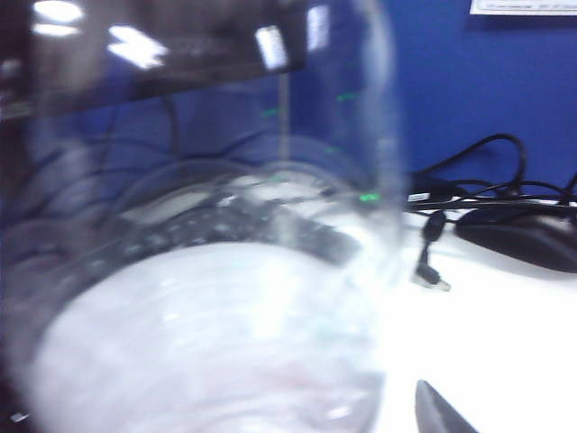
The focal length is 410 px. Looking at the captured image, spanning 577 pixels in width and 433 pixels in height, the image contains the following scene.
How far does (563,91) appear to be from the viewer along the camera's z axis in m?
0.48

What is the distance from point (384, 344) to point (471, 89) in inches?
16.38

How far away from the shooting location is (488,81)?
0.53m

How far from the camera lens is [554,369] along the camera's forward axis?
234 mm

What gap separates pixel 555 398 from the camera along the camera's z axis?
0.708 feet

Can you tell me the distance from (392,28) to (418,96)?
99 millimetres

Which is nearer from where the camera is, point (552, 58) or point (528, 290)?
point (528, 290)

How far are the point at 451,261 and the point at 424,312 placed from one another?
0.08 m

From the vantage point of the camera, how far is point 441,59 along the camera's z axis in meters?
0.54

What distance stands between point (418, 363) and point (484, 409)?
4.0 centimetres

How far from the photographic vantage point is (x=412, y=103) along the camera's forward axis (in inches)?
22.97

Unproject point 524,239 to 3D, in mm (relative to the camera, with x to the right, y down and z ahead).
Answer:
(181, 17, 327)

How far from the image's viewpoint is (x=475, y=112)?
0.55 metres

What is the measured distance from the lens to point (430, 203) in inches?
16.02

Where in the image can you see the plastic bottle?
[208, 271]

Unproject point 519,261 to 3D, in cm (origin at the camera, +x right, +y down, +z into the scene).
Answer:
(18.4, 3.6, 33.8)

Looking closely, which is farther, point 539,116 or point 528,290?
point 539,116

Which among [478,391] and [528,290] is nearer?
[478,391]
